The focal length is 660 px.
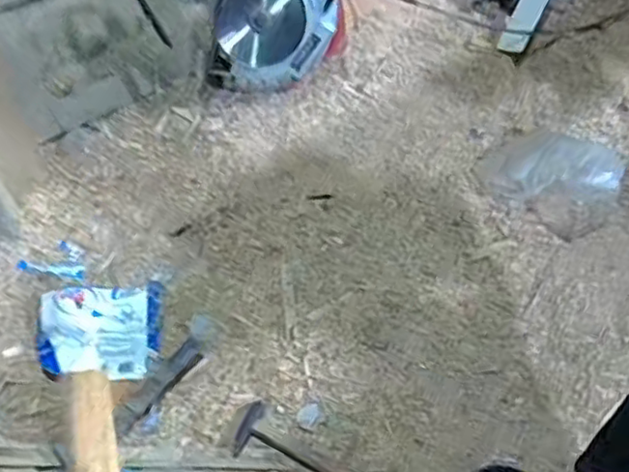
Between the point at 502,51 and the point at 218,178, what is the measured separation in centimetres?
62.1

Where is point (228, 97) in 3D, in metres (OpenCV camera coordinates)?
(-0.151, -0.244, 1.167)

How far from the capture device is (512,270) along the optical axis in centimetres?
99.5

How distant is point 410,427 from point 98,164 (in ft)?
2.146

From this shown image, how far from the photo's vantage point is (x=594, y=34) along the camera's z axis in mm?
1364

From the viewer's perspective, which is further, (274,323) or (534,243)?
(534,243)

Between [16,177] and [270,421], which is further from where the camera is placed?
[16,177]

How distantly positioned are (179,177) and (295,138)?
20.8 centimetres

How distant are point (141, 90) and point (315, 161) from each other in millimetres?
354

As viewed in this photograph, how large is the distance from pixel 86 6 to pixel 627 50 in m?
1.087

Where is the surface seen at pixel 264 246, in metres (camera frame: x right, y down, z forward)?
(-0.076, 0.015, 0.998)

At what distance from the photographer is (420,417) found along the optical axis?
0.851 meters

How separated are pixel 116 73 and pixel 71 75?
0.078 metres

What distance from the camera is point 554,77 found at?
1.280 metres

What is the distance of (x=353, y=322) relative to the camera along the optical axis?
3.033ft

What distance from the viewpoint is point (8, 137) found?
1.007 metres

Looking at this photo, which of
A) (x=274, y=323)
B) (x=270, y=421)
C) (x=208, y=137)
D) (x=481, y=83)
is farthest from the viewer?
(x=481, y=83)

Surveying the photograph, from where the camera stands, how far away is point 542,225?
1059 mm

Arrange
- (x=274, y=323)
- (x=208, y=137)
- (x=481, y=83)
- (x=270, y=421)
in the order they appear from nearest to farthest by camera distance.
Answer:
(x=270, y=421) < (x=274, y=323) < (x=208, y=137) < (x=481, y=83)

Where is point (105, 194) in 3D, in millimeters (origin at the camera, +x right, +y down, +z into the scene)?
(-334, -66, 1060)

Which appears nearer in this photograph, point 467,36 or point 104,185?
point 104,185

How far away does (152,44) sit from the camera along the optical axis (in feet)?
4.090

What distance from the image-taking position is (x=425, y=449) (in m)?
0.830
